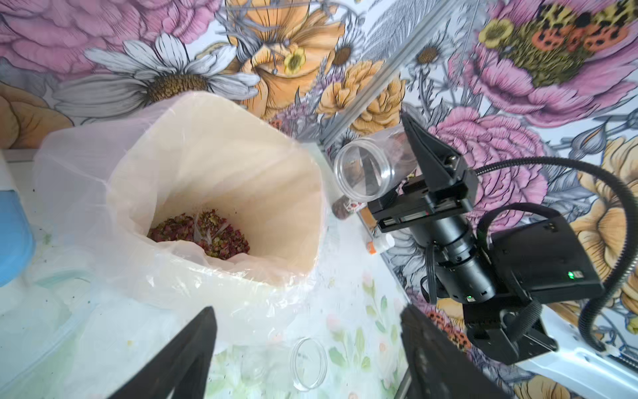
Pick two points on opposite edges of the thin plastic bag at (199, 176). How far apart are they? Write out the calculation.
Physical size ≈ 23.1 cm
Opposite edges: (130, 296), (240, 107)
Apparent size = √((240 - 130)² + (296 - 107)²) = 219 px
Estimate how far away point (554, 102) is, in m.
0.506
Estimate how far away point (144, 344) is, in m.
0.331
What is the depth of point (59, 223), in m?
0.175
